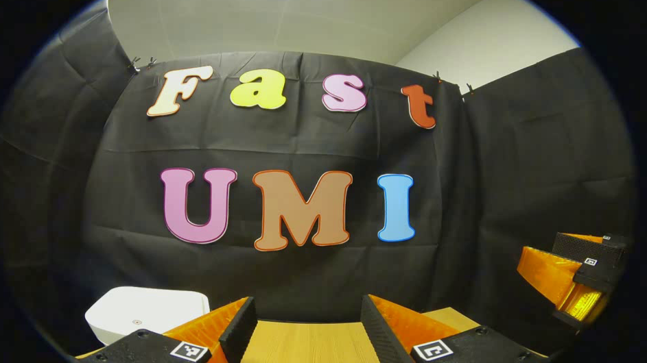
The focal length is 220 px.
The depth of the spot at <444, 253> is 0.693 m.
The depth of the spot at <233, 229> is 0.666 m.
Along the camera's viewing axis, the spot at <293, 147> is 0.753 m out.
